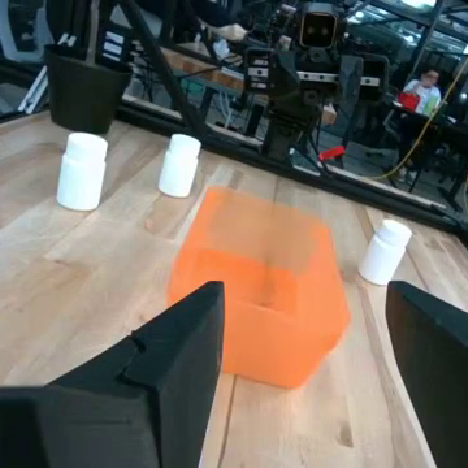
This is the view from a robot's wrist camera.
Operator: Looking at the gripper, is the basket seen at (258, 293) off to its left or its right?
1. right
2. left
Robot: 2.
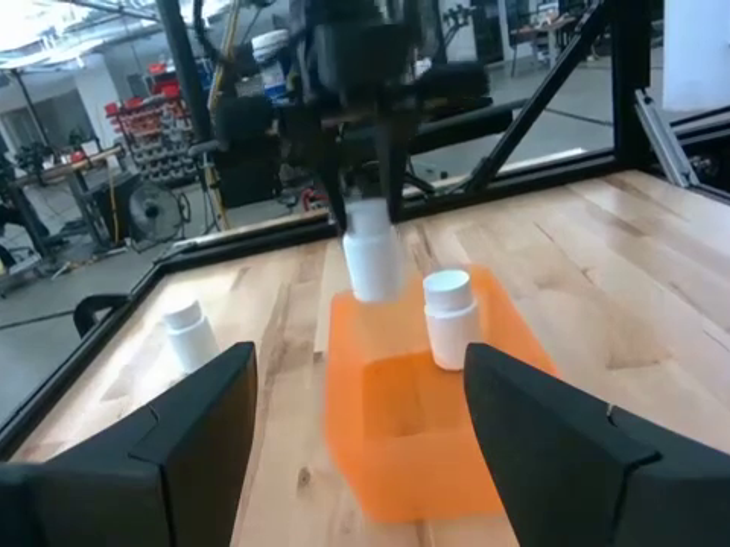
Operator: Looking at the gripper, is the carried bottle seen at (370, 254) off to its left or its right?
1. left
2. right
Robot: 2.
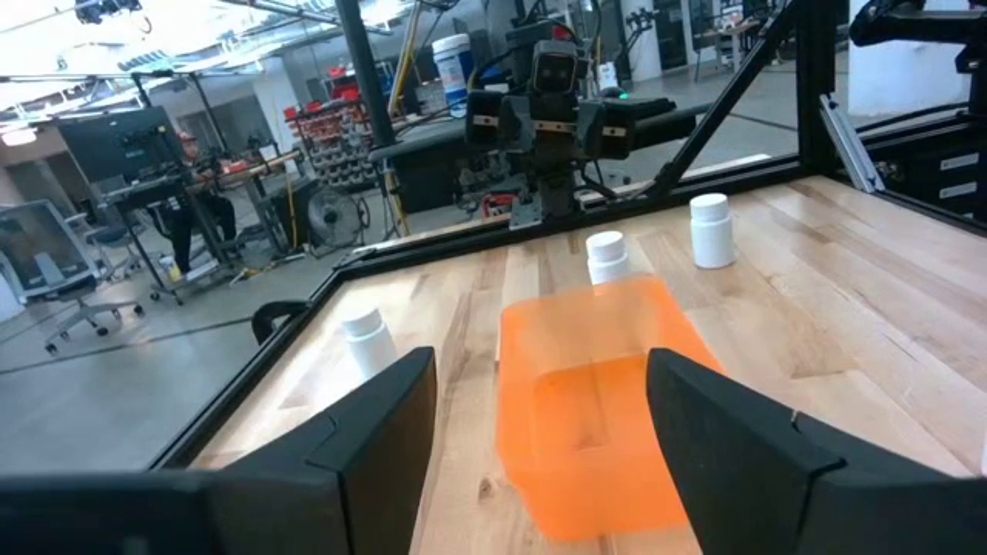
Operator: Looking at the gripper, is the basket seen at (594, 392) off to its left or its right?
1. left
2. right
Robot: 2.
